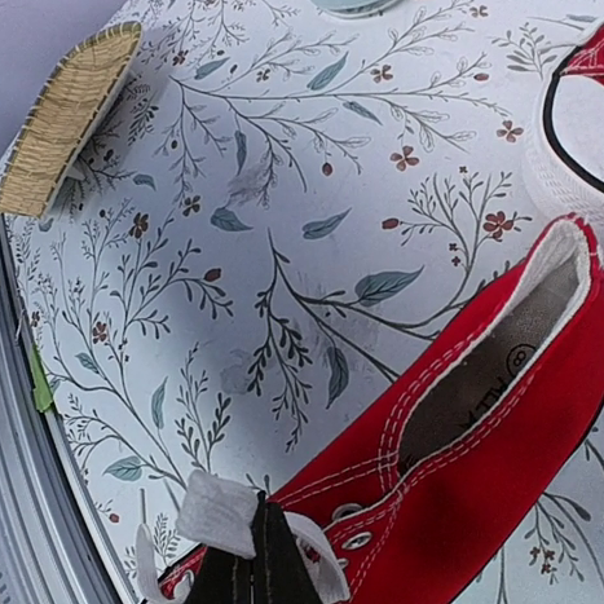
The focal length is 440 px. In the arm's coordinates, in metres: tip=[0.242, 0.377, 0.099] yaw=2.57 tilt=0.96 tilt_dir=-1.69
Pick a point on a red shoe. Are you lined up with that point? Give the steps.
Red shoe: at (418, 493)
Where the gripper would land if lowered straight down: (312, 504)
Error right in the image ≈ 0.028 m
Error up in the image ≈ 0.000 m
Image right, in the arm's axes = (cos(yaw), sin(yaw)) = (cos(2.57), sin(2.57)) = (-0.841, 0.541)
Image up, in the arm's axes = (-sin(yaw), cos(yaw)) = (-0.541, -0.841)
Move = error right × image right + error up × image up = 0.028 × (-0.841, 0.541) + 0.000 × (-0.541, -0.841) = (-0.024, 0.015) m
Goal = tip + move = (0.242, 0.377) + (-0.024, 0.015) = (0.218, 0.392) m
Length of the move = √((-0.024)² + 0.015²) = 0.028 m
Lined up (within 0.02 m)? 0.028 ≥ 0.02, so no
